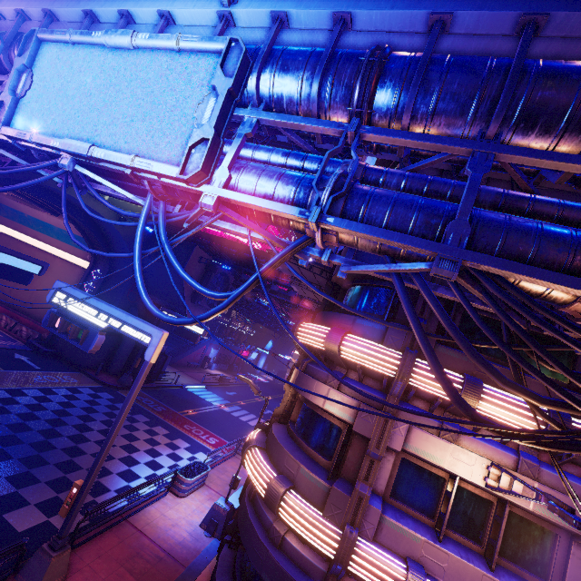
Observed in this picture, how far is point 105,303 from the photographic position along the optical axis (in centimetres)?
994

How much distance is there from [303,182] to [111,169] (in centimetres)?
525

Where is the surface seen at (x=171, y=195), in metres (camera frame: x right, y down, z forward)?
(-3.35, -2.66, 8.15)

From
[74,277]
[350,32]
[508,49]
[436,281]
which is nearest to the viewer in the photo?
[508,49]

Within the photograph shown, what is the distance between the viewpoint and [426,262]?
206 inches

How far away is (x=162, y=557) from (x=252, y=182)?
12774 millimetres

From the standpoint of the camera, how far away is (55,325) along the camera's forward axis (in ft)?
33.7

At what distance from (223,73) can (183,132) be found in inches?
55.9

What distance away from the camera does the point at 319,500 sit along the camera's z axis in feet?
25.7

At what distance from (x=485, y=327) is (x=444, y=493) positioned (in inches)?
220

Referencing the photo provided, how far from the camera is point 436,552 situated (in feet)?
23.1

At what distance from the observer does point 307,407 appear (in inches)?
410

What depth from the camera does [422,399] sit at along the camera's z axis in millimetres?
8422

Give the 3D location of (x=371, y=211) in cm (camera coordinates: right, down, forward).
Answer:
(161, -157, 576)

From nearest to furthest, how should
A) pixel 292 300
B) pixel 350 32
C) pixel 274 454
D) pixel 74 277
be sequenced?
1. pixel 350 32
2. pixel 274 454
3. pixel 74 277
4. pixel 292 300

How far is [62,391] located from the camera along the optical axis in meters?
19.4

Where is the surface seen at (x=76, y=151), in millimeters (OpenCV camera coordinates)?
(-5005, -3262, 6801)

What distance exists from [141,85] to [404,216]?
261 inches

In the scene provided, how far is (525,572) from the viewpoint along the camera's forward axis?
6977mm

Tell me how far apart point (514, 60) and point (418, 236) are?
330 centimetres

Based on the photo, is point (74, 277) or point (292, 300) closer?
point (74, 277)

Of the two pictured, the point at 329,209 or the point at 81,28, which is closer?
the point at 329,209

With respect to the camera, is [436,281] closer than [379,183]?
No
